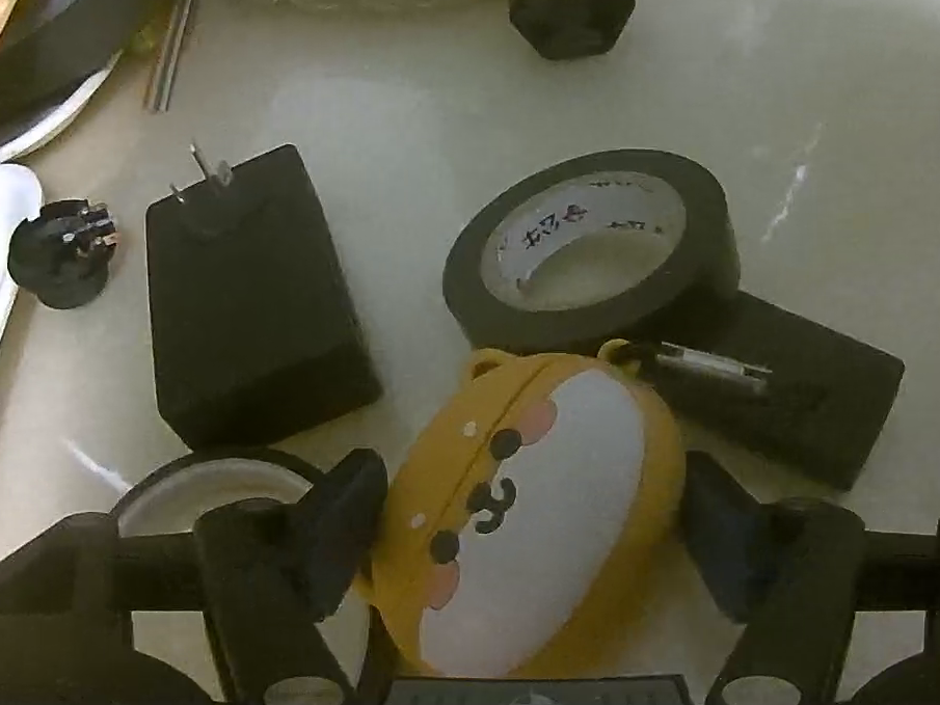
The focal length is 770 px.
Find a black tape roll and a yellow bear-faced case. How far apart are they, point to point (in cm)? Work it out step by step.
Black tape roll: at (590, 247), depth ≈ 21.4 cm
Yellow bear-faced case: at (537, 511), depth ≈ 12.0 cm
Offset in the image plane ≈ 5.0 cm
Depth offset = 21.4 - 12.0 = 9.4 cm
Total distance = √(offset in the image plane² + depth offset²) = √(5.0² + 9.4²) = 10.6 cm
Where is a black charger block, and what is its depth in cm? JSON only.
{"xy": [251, 295], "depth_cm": 19.2}
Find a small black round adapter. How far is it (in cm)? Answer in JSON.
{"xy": [64, 252], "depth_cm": 22.7}
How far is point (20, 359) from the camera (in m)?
0.226
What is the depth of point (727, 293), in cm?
18.2
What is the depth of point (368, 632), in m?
0.150
